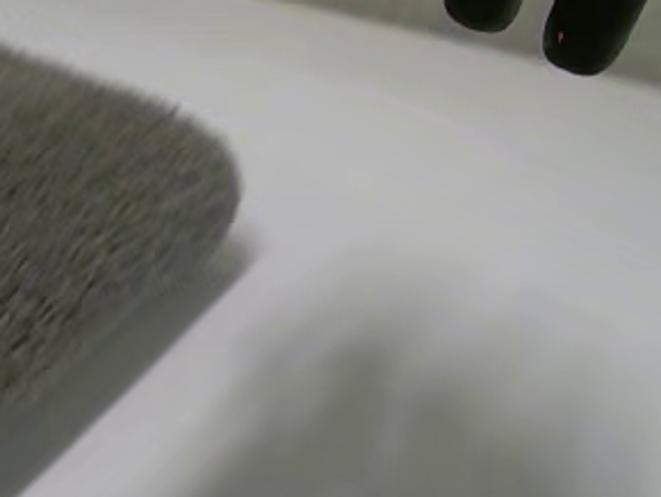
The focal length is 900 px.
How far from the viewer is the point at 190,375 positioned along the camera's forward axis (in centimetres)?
29.4

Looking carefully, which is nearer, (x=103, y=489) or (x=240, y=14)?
(x=103, y=489)

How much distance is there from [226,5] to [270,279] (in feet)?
1.170

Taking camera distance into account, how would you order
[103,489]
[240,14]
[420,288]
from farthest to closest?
[240,14], [420,288], [103,489]

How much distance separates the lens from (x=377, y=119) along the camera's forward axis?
46.9 cm

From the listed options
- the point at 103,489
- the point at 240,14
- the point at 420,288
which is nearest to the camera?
the point at 103,489

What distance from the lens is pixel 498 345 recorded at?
1.084 feet

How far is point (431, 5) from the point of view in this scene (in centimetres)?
65.1

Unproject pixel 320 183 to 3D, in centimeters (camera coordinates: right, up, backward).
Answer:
(-0.5, 2.8, -39.8)

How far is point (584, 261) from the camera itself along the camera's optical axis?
38.3 cm

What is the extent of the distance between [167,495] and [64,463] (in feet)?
0.106

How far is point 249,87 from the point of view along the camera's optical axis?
1.594 feet

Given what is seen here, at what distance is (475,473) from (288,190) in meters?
0.156

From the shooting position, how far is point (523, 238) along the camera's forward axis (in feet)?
1.277

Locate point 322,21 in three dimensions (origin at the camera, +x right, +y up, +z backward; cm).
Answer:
(-0.7, 15.7, -62.7)

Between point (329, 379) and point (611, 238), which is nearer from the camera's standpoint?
point (329, 379)

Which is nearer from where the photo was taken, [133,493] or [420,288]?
[133,493]

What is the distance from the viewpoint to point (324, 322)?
323 millimetres

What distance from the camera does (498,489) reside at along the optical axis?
279 millimetres

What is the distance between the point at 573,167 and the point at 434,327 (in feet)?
0.549

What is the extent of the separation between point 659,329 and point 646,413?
0.164 ft

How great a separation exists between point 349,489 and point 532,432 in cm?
6.7

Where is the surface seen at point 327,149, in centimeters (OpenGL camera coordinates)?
(-0.2, 4.7, -42.8)
